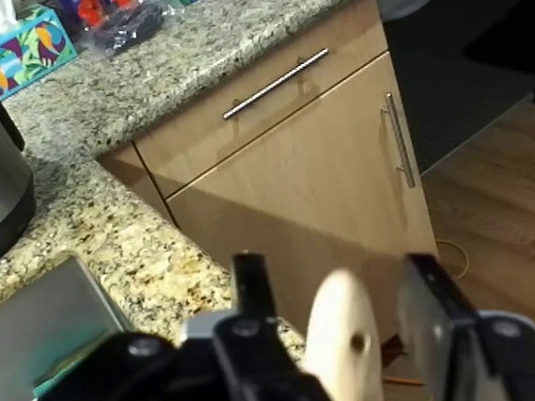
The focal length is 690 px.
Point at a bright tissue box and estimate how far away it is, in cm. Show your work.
Position in the image: (32, 51)
Opposite edges: (10, 31), (39, 78)
Size in pixels = sqrt((39 - 10)^2 + (78 - 31)^2) = 55 px
Actual size: about 8.9 cm
Distance = focal length * actual size / size in pixels = 690 * 8.9 / 55 = 111.7 cm
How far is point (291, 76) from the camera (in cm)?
105.7
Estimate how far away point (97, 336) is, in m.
0.827
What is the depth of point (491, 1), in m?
2.477
